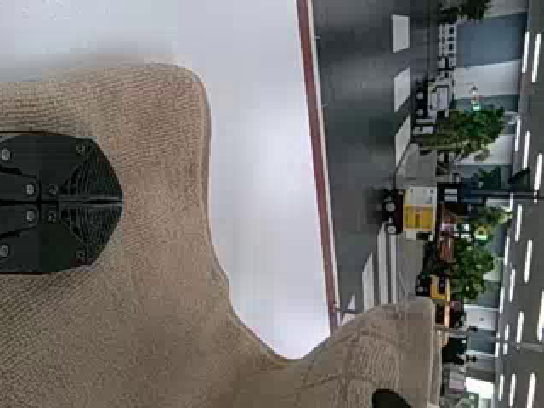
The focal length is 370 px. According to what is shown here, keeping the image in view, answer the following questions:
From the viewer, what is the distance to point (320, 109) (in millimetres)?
2791

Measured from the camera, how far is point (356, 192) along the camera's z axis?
3.769 meters

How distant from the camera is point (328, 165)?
301.9cm

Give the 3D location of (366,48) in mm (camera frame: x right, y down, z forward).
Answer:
(959, -1602, 3859)

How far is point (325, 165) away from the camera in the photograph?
2.953m

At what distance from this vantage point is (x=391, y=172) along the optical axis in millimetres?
5350

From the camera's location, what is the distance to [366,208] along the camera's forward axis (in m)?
4.156

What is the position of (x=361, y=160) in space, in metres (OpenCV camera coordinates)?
(0.904, -0.447, 3.875)

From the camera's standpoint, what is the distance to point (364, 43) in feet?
12.381

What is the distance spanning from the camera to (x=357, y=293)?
3981 mm

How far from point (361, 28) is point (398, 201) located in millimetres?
2616
